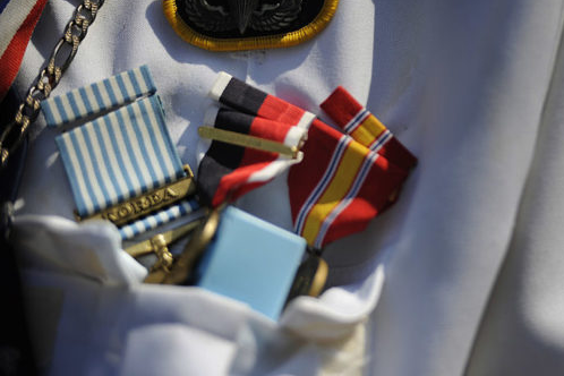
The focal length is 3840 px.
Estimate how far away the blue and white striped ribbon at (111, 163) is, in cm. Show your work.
Endpoints: (66, 177), (169, 136)
Real size ≈ 3.6 cm
Apparent size = √((169 − 66)² + (177 − 136)²) = 111 px
Depth = focal length × real size ÷ apparent size = 3840 × 3.6 ÷ 111 = 124.5 cm
